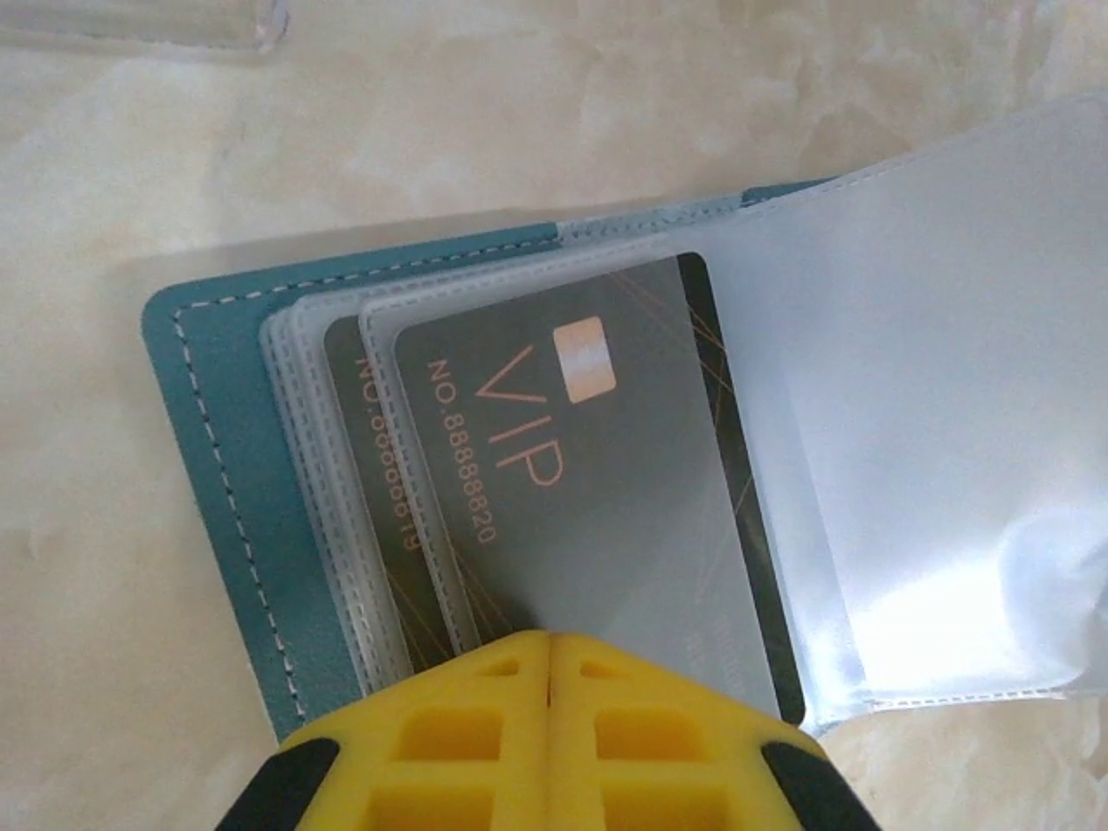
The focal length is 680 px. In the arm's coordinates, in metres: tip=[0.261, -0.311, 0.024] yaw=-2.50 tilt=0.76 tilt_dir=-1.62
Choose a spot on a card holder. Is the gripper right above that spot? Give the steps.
Card holder: at (208, 450)
Spot straight below the gripper: (508, 652)
Offset right in the picture ≈ -0.043 m
Offset up in the picture ≈ 0.029 m
Picture right, in the arm's axes = (cos(yaw), sin(yaw)) = (cos(-2.50), sin(-2.50)) = (-0.801, -0.598)
Picture up, in the arm's axes = (-sin(yaw), cos(yaw)) = (0.598, -0.801)
Move = offset right × picture right + offset up × picture up = -0.043 × (-0.801, -0.598) + 0.029 × (0.598, -0.801) = (0.052, 0.002) m
Goal = tip + move = (0.261, -0.311) + (0.052, 0.002) = (0.313, -0.309) m
Distance to move = √(0.052² + 0.002²) = 0.052 m
Lined up (within 0.02 m)? 0.052 ≥ 0.02, so no
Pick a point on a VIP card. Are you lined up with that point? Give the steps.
VIP card: at (572, 502)
Spot straight below the gripper: (508, 652)
Offset right in the picture ≈ 0.002 m
Offset up in the picture ≈ 0.023 m
Picture right, in the arm's axes = (cos(yaw), sin(yaw)) = (cos(-2.50), sin(-2.50)) = (-0.801, -0.598)
Picture up, in the arm's axes = (-sin(yaw), cos(yaw)) = (0.598, -0.801)
Move = offset right × picture right + offset up × picture up = 0.002 × (-0.801, -0.598) + 0.023 × (0.598, -0.801) = (0.012, -0.020) m
Goal = tip + move = (0.261, -0.311) + (0.012, -0.020) = (0.273, -0.331) m
Distance to move = √(0.012² + (-0.020)²) = 0.023 m
Lined up (within 0.02 m)? 0.023 ≥ 0.02, so no
